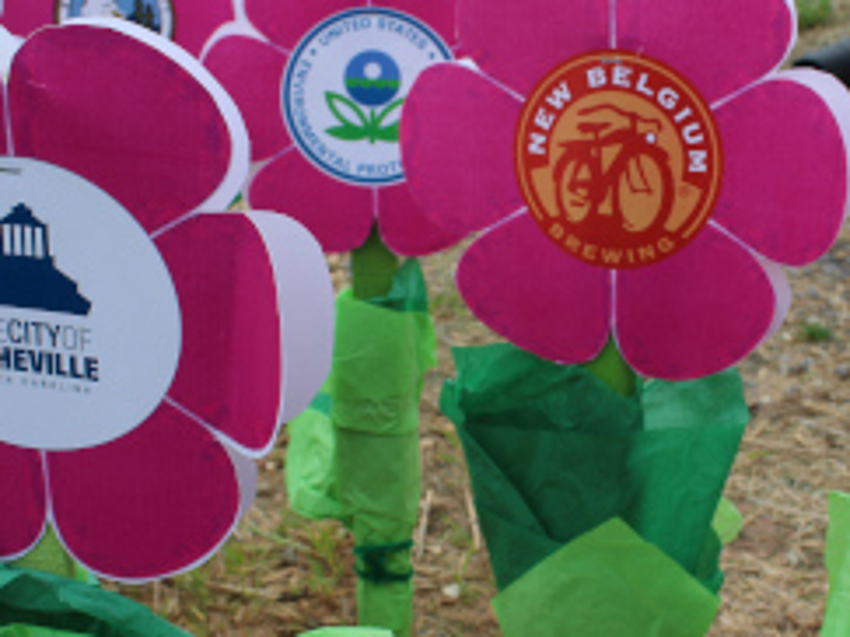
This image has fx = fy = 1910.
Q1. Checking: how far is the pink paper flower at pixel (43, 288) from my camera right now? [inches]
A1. 42.6

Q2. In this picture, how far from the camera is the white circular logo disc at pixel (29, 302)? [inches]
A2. 42.7

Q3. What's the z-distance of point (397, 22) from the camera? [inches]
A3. 60.6

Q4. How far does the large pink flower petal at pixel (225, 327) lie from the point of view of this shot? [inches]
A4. 42.2

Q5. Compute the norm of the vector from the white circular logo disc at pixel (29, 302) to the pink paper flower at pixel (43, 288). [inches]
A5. 0.5

